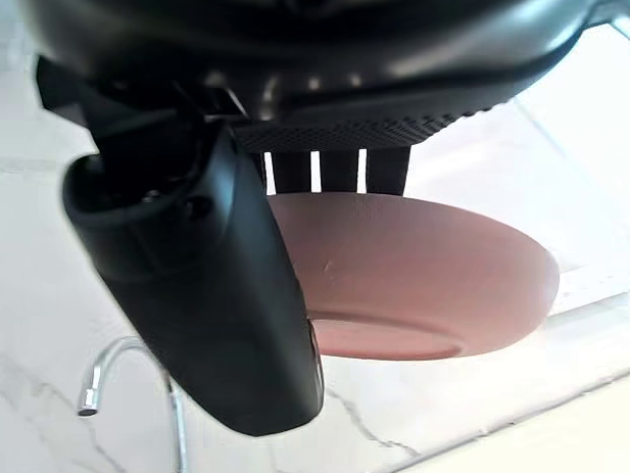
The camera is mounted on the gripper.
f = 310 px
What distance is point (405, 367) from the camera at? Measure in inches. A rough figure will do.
23 inches
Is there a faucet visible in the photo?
Yes, a shiny metal faucet is visible at the lower left.
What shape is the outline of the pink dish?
The pink dish has a rounded outline.
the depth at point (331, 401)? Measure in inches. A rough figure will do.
23 inches
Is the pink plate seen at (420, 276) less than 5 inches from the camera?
yes
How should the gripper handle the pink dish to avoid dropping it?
Grip the rim firmly but gently.
